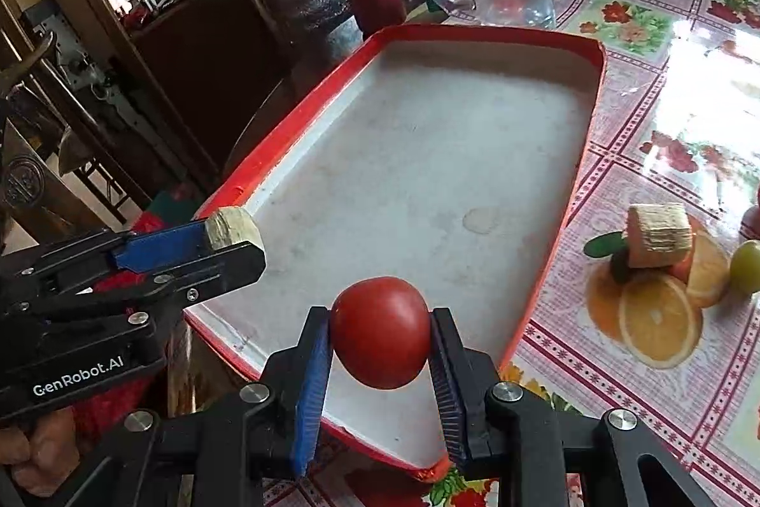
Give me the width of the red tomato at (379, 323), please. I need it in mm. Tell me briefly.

About 28 millimeters across.

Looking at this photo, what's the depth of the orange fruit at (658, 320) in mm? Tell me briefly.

Maybe 142 millimeters.

